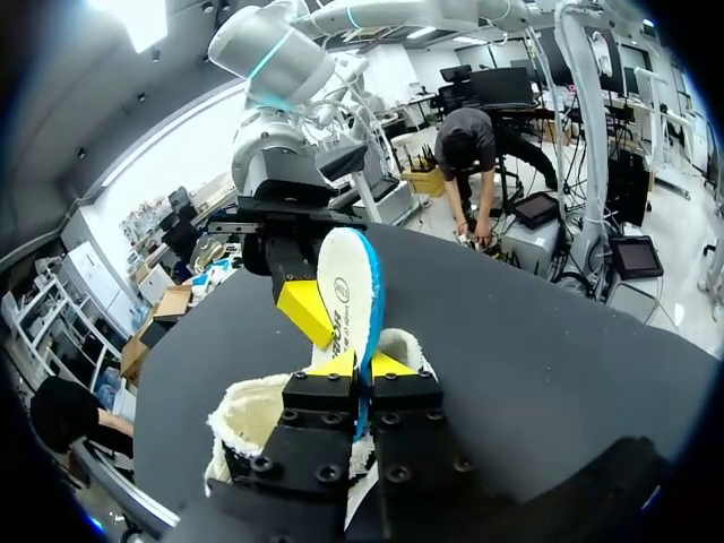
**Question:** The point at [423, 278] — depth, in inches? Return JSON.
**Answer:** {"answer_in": 10.7}

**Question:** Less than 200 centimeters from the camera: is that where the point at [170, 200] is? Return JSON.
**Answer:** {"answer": false}

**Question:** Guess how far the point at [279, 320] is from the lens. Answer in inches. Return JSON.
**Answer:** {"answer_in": 12.4}

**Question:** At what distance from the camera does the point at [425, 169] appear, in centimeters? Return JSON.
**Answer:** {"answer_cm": 200.9}

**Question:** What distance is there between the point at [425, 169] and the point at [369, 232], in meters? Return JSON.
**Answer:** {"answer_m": 1.885}

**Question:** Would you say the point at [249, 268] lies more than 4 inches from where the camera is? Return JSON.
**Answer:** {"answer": true}

